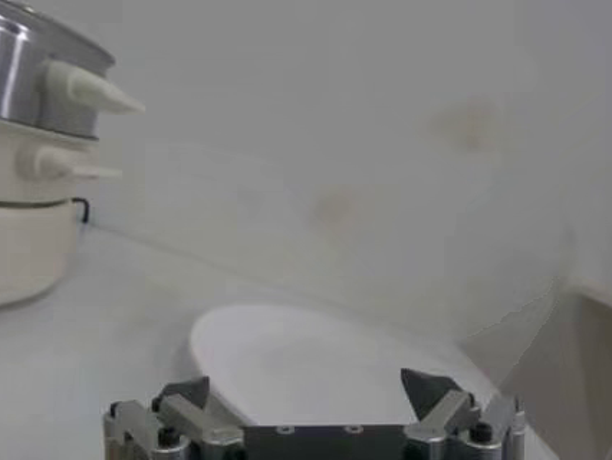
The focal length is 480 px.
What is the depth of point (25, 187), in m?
0.350
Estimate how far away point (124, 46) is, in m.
0.694
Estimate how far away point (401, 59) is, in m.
0.682
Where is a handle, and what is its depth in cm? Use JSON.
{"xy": [86, 88], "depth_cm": 33.4}
